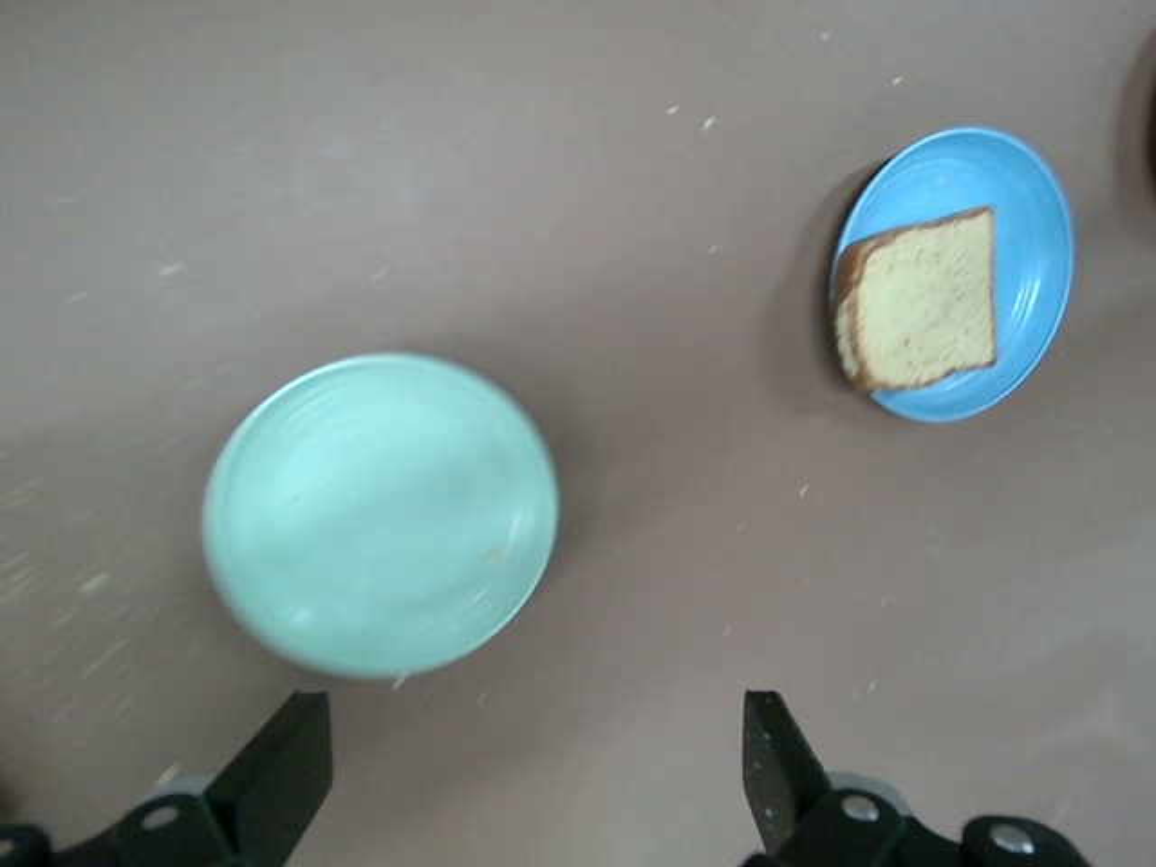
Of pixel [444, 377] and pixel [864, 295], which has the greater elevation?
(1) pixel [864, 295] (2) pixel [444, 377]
1
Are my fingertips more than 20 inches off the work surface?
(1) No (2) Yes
1
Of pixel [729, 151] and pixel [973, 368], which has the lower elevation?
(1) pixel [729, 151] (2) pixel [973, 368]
1
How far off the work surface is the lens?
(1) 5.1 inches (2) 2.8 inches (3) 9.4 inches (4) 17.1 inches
4
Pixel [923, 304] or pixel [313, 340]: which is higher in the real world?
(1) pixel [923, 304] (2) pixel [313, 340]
1
